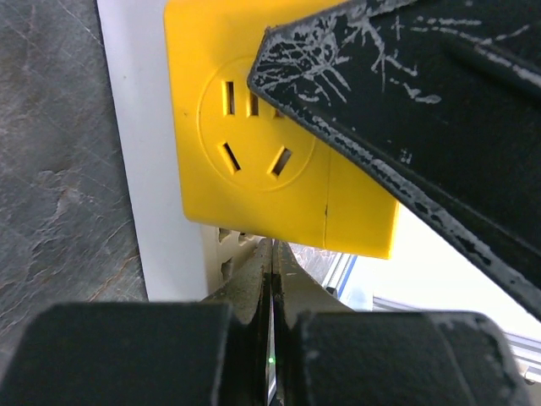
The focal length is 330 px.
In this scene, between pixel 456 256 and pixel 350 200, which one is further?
pixel 456 256

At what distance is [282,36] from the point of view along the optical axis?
63 mm

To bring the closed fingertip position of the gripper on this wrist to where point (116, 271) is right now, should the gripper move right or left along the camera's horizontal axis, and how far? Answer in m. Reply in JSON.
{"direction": "left", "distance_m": 0.056}

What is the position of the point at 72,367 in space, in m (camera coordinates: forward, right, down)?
(0.030, -0.019, 0.015)

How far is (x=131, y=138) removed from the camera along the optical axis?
10.9 cm

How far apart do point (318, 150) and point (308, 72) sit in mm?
18

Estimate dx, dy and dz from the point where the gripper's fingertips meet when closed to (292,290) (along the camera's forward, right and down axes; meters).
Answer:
(-0.062, 0.006, 0.004)

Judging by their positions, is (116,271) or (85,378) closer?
(85,378)

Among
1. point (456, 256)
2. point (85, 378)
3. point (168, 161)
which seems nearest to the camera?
point (85, 378)

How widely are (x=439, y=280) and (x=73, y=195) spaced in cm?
61.1

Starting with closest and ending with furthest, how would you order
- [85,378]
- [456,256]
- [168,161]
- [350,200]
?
[85,378], [350,200], [168,161], [456,256]

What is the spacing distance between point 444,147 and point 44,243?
0.106 meters

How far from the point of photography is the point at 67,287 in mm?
104

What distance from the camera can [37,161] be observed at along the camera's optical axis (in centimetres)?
9.1

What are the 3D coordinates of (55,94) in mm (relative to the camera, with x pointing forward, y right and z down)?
(93, -62, -31)

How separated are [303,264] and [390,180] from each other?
24.0 cm

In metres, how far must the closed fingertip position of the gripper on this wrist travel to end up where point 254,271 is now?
0.047

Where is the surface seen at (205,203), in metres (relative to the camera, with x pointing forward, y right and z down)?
(0.093, -0.019, 0.000)

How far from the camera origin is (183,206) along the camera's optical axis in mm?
97

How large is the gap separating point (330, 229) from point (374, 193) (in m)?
0.014

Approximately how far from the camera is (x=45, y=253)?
0.097 m

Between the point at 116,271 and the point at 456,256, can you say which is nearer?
the point at 116,271

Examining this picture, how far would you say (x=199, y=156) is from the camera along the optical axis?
0.290 ft

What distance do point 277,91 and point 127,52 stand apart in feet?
0.194

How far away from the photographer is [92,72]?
10.1cm

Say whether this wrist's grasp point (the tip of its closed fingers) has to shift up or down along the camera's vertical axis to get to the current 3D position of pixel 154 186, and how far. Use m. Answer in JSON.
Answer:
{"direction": "up", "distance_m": 0.025}

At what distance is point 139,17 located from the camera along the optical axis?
93mm
